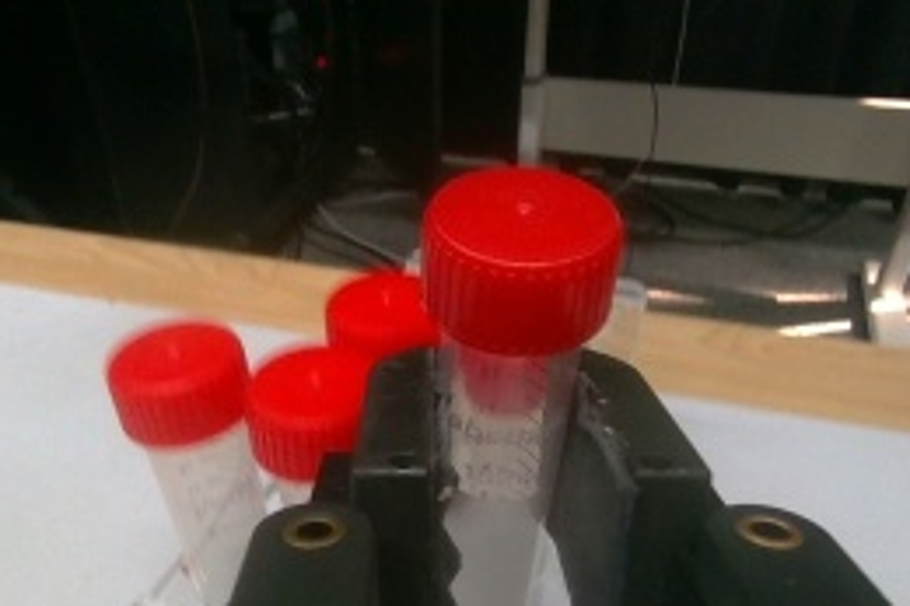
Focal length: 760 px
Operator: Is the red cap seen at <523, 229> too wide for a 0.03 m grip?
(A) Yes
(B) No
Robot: (B) No
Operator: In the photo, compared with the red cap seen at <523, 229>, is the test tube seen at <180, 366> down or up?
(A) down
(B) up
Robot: (A) down
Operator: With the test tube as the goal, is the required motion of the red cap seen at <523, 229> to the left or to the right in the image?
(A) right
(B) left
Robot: (B) left
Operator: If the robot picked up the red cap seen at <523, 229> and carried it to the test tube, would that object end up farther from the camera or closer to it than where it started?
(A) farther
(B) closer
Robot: (A) farther
